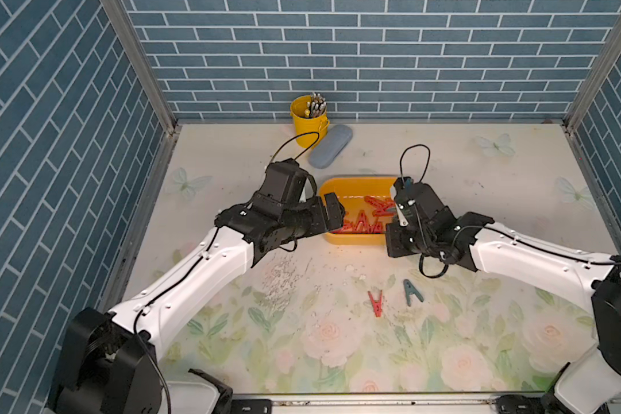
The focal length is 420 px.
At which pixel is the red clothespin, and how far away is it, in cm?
(377, 305), 88.5 cm
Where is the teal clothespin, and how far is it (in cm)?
(407, 286), 90.9 cm
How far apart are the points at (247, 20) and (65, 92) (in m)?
0.414
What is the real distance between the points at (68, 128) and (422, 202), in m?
0.697
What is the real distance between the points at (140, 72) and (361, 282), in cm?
78.1
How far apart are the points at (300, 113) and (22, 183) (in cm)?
58.3
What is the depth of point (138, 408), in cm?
42.6
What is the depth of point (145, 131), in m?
1.151
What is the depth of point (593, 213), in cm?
103.7
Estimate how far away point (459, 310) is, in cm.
89.0
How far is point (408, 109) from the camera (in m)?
1.241
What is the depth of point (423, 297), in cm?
90.2
